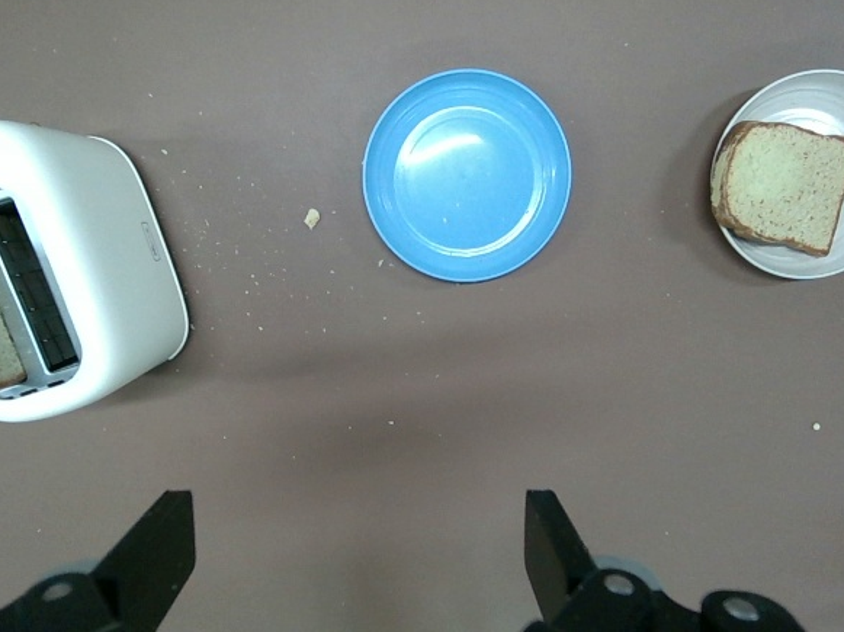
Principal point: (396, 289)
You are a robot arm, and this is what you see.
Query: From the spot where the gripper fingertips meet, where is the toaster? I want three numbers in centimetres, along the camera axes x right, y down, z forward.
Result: -23.8, -12.4, 23.7
